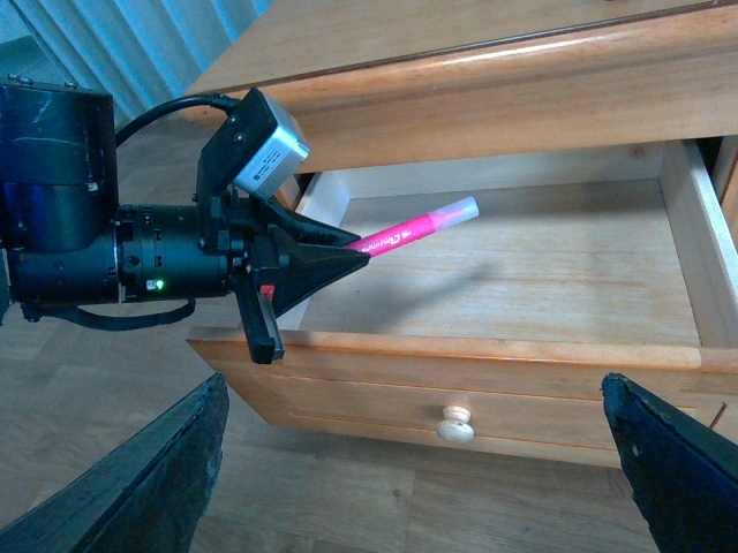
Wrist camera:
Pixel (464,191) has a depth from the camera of 51 cm.
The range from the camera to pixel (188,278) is 25 cm.
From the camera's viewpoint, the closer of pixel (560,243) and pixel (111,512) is pixel (111,512).
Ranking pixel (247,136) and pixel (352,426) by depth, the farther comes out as pixel (352,426).
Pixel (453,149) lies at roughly 37 cm from the camera.
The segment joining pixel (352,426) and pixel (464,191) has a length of 28 cm.
